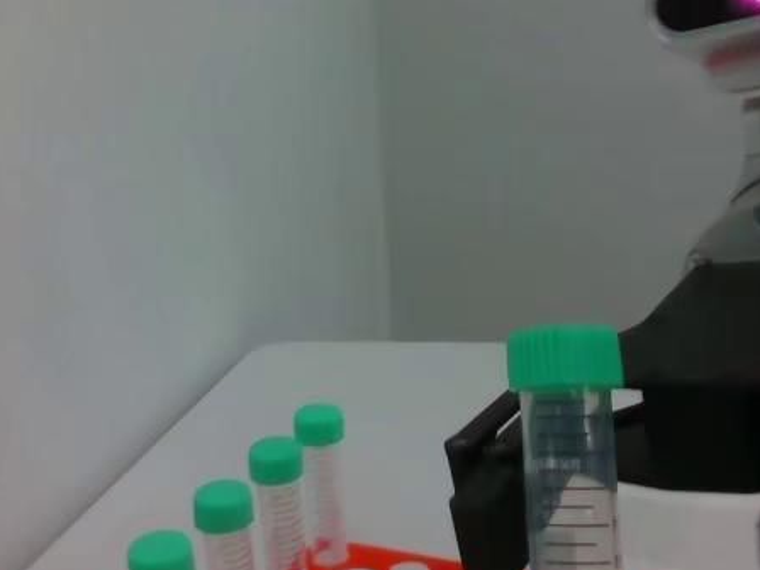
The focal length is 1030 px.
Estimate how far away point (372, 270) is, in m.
1.033
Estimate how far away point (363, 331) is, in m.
1.005
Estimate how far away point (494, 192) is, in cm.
102.0
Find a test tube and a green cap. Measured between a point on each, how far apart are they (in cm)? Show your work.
Test tube: at (160, 555), depth ≈ 31.3 cm
Green cap: at (223, 502), depth ≈ 34.1 cm
Difference in the image plane ≈ 1.8 cm
Depth difference = 34.1 - 31.3 = 2.8 cm
Total distance = sqrt(difference in the image plane^2 + depth difference^2) = sqrt(1.8^2 + 2.8^2) = 3.3 cm
